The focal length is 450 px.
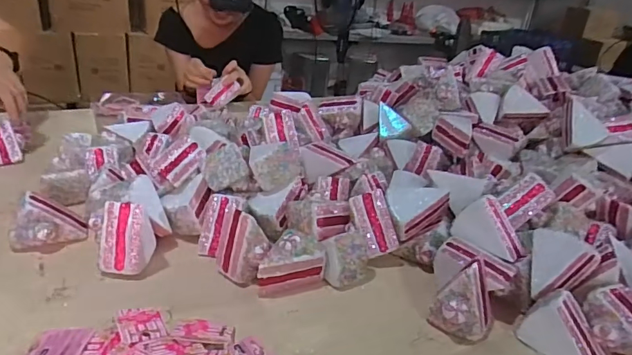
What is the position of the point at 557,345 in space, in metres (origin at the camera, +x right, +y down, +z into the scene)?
(0.275, 0.192, 0.518)

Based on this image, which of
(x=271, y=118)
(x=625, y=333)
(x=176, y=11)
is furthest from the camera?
(x=176, y=11)

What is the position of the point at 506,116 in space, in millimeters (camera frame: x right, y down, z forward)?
(417, -133, 991)

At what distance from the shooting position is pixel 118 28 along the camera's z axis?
8.211ft

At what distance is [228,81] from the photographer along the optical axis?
126.5 centimetres

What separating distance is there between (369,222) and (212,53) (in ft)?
3.766

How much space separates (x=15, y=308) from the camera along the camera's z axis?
510 millimetres

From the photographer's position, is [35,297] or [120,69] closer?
[35,297]

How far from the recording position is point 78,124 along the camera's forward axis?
1047mm

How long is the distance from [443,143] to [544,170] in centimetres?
19.4

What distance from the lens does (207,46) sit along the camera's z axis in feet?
5.047

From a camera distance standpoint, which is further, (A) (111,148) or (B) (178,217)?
(A) (111,148)

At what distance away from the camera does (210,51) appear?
1563 millimetres

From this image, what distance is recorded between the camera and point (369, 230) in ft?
2.099

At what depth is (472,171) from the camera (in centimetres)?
76.1

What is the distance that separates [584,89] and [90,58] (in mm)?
2372

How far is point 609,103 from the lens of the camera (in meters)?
1.056

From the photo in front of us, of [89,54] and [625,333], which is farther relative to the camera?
[89,54]

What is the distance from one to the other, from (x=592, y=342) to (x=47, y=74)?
2.647m

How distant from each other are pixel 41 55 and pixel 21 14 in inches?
8.21

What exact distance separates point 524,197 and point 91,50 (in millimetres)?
2470

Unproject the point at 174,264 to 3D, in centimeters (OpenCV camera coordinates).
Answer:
(-19.0, 11.7, 60.6)

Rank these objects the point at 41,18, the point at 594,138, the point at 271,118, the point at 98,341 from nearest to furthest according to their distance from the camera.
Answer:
the point at 98,341 → the point at 271,118 → the point at 594,138 → the point at 41,18
